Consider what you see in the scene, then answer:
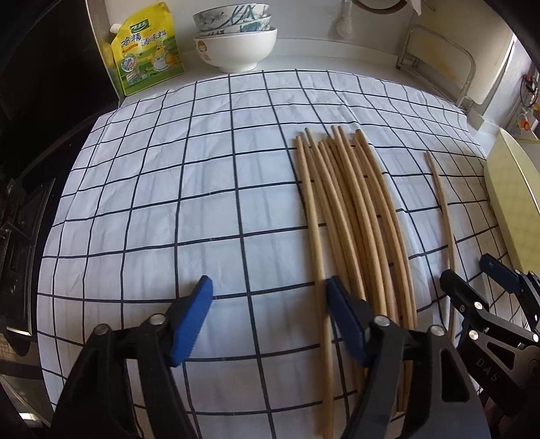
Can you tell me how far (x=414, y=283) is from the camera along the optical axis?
4.58 inches

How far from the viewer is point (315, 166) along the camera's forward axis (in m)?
0.162

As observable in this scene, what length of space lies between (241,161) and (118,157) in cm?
14.8

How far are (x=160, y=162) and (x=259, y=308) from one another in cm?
15.7

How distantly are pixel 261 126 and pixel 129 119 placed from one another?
0.623ft

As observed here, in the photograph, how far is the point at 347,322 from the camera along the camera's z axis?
81mm

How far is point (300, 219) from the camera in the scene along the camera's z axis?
0.467 feet

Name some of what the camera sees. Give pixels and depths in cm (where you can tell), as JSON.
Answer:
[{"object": "checked cloth", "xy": [168, 202], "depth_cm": 14.9}, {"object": "yellow seasoning pouch", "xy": [145, 50]}]

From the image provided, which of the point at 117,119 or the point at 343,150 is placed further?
the point at 117,119

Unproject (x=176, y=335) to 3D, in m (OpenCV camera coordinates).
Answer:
(-0.036, 0.042, 0.065)

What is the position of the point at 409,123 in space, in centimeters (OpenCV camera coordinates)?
(19.5, -14.4, 21.1)

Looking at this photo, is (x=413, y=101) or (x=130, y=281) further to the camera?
(x=413, y=101)

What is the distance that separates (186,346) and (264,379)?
0.187 feet

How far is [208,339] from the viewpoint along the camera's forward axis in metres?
0.106

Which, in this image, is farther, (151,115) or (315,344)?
(151,115)

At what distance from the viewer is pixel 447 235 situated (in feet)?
0.442

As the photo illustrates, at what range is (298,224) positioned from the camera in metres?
0.141

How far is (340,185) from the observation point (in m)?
0.152
